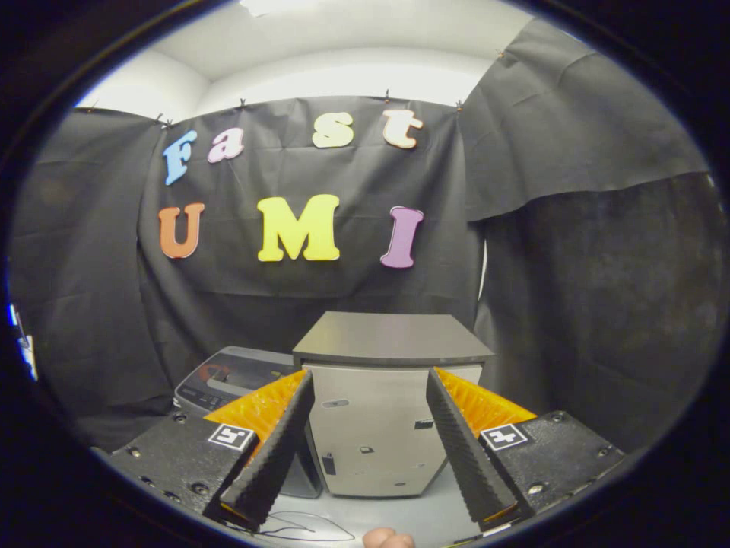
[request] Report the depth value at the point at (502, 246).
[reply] around 0.848 m
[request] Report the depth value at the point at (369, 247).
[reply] around 1.015 m
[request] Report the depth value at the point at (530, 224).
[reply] around 0.677 m
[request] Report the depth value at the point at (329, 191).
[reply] around 0.992 m
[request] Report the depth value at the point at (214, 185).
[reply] around 0.974 m
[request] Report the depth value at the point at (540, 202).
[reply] around 0.613 m
